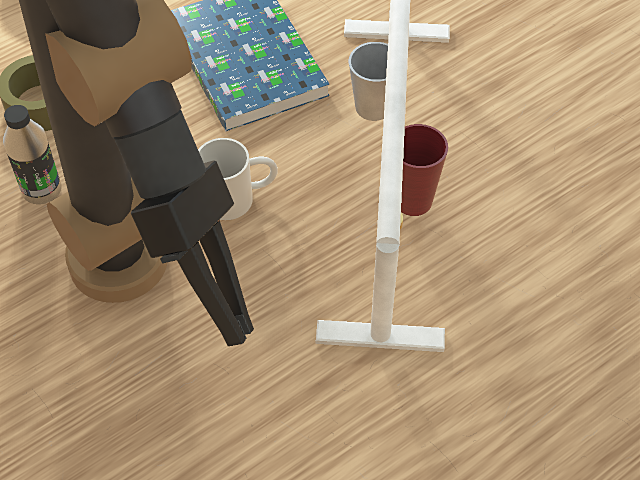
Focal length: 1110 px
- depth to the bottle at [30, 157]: 4.7 feet
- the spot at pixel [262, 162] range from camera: 4.8 feet
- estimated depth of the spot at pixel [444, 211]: 4.9 feet
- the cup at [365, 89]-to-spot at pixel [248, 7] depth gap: 0.9 feet
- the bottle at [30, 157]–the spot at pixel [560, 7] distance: 2.8 feet
